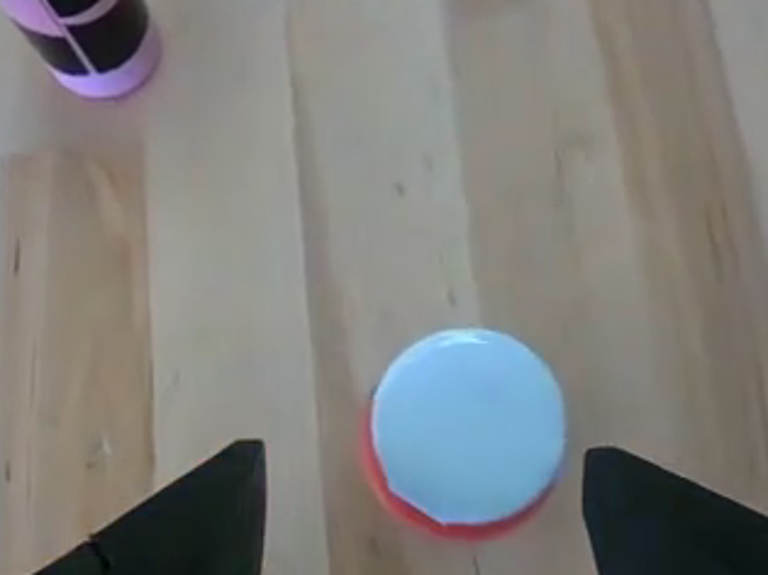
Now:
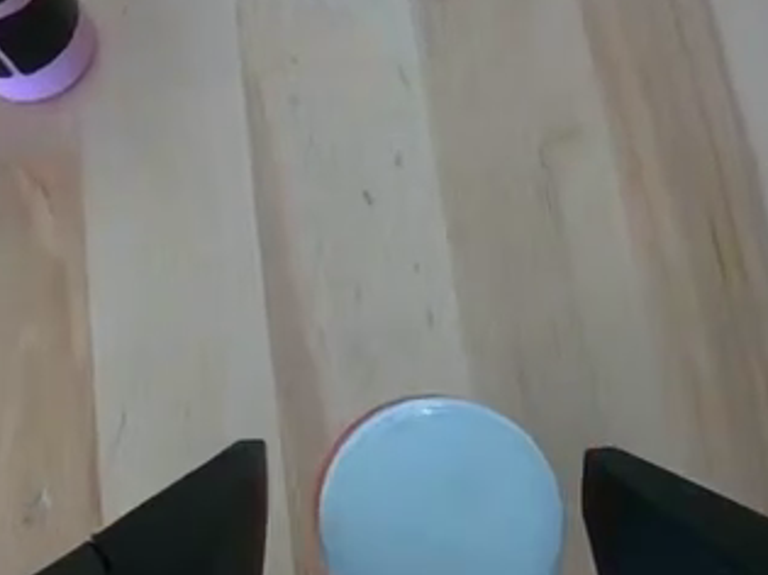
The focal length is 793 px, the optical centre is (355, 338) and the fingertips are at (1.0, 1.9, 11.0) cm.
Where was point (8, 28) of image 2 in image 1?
[90, 32]
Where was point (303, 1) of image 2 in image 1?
[345, 15]
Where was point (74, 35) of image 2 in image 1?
[143, 39]
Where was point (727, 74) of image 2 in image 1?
[725, 87]
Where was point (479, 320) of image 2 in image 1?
[495, 303]
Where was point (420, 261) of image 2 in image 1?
[444, 248]
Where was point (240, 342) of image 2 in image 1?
[281, 315]
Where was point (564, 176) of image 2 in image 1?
[576, 176]
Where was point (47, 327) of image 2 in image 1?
[112, 298]
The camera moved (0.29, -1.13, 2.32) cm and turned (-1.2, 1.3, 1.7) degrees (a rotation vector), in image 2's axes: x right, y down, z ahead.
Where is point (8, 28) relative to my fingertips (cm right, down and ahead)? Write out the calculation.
In image 1: (90, 32)
Lens distortion: small
With the camera's turn undone = (90, 32) rotated by (1.2, -1.3, -1.7) degrees = (58, 19)
Disparity in x = 58 − 8 = 50 px
Pixels from centre = 58 − 355 = -297 px
Depth = (focal length × move right − pixels from centre × move ahead) ÷ disparity = (793 × 0.29 − (-297) × 2.32) ÷ 50 = (229.97 − (-689.04)) ÷ 50 = 919.01 ÷ 50 = 18.4 cm
Right of the camera = (x − centre x) × depth ÷ focal length = (8 − 355) × 18.4 ÷ 793 = -8.1 cm
Down from the camera = (y − centre y) × depth ÷ focal length = (28 − 338) × 18.4 ÷ 793 = -7.2 cm
Offset = (right, down, depth) − fingertips = (-8.1, -7.2, 18.4) − (1.0, 1.9, 11.0) = (-9.1, -9.1, 7.4) cm
Would closing now pinch that exact spot? no
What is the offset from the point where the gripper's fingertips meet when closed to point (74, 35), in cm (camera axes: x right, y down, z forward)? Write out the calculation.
In image 1: (143, 39)
Lens distortion: small
With the camera's turn undone = (143, 39) rotated by (1.2, -1.3, -1.7) degrees = (113, 25)
Disparity in x = 113 − 74 = 39 px
Pixels from centre = 113 − 355 = -242 px
Depth = (focal length × move right − pixels from centre × move ahead) ÷ disparity = (793 × 0.29 − (-242) × 2.32) ÷ 39 = (229.97 − (-561.44)) ÷ 39 = 791.41 ÷ 39 = 20.3 cm
Right of the camera = (x − centre x) × depth ÷ focal length = (74 − 355) × 20.3 ÷ 793 = -7.2 cm
Down from the camera = (y − centre y) × depth ÷ focal length = (35 − 338) × 20.3 ÷ 793 = -7.8 cm
Offset = (right, down, depth) − fingertips = (-7.2, -7.8, 20.3) − (1.0, 1.9, 11.0) = (-8.2, -9.7, 9.3) cm
Would closing now pinch that exact spot? no
